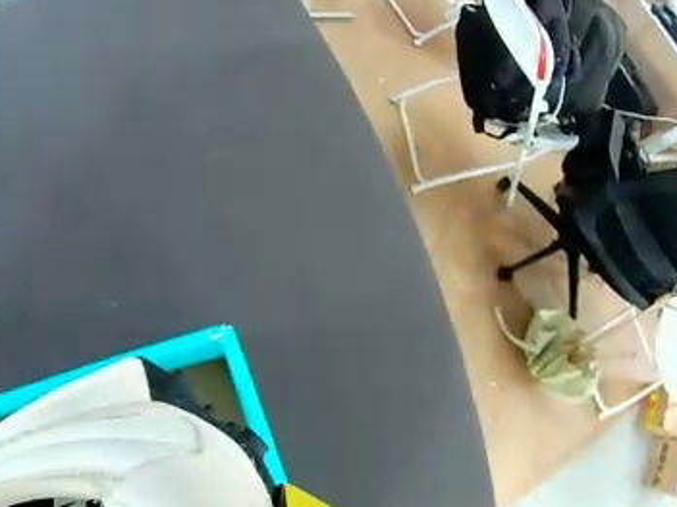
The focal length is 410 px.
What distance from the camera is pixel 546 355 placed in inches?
48.16

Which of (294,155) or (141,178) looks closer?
(141,178)

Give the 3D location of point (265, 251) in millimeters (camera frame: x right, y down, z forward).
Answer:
(-72, -2, 402)

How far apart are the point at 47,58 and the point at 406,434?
0.645m

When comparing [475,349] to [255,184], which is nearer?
[255,184]

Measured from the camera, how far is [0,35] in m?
0.397

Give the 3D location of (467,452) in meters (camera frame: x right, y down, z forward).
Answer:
(0.154, 0.212, 0.404)

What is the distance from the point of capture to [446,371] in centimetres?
42.1

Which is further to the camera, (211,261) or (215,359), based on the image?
(211,261)

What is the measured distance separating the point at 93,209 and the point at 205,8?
0.331 metres

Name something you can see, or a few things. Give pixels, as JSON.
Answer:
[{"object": "teal box", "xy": [226, 371]}]

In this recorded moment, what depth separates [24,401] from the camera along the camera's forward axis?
18.9 cm

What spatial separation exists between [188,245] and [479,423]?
0.370 metres

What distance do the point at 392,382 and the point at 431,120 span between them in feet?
4.296

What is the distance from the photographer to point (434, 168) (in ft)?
4.686

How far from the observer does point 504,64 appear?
85.8 cm

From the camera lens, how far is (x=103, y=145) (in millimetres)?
389

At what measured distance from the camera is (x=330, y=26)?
1.532 metres
